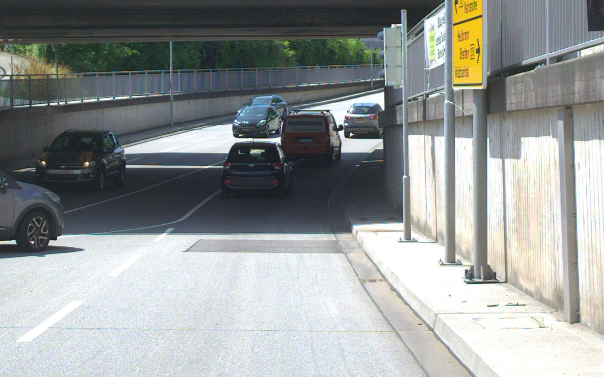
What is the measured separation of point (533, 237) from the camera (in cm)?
1362

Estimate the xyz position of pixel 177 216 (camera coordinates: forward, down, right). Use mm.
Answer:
(28854, 595, -2655)

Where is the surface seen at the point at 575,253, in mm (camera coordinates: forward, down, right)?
(11378, 543, 2286)

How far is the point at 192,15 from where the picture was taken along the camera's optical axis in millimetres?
39530

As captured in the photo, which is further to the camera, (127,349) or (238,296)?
(238,296)

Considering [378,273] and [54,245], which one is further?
[54,245]

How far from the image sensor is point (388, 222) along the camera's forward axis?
83.7 feet

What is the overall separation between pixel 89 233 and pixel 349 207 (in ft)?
29.5

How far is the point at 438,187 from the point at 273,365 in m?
11.9

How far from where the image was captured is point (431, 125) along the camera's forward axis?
22343 millimetres

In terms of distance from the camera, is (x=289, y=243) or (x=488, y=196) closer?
(x=488, y=196)

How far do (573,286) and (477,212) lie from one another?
5758 millimetres

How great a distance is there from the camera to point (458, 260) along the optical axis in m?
16.8

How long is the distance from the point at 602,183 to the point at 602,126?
0.44 meters

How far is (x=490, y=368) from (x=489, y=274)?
536 cm

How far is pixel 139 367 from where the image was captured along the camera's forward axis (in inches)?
396

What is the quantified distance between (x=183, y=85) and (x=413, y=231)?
49.5 m

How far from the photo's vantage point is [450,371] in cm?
998

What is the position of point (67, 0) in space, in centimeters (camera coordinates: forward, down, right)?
(3282, -453, -569)

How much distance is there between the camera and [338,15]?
132 ft

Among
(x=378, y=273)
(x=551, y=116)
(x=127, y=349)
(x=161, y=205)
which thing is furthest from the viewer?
(x=161, y=205)

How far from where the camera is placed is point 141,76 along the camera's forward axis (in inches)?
2637

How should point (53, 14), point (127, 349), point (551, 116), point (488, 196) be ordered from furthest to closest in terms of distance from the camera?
point (53, 14), point (488, 196), point (551, 116), point (127, 349)
